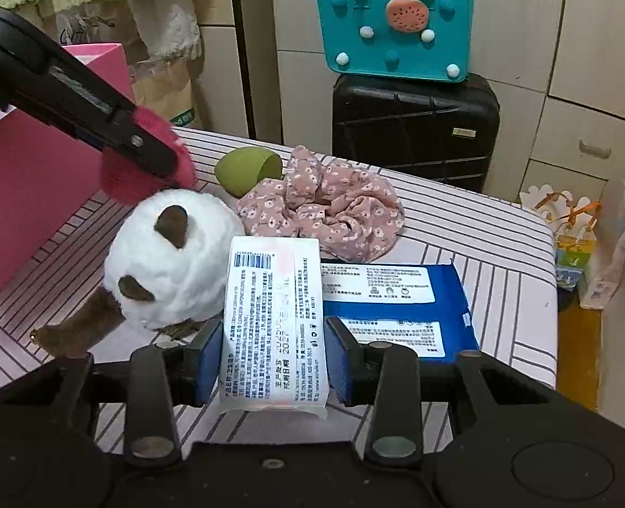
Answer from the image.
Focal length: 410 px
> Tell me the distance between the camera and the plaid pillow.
I'd need a view that shows the plaid pillow, and this one doesn't.
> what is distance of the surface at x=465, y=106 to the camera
71.7 cm
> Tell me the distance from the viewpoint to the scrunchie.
26.1 cm
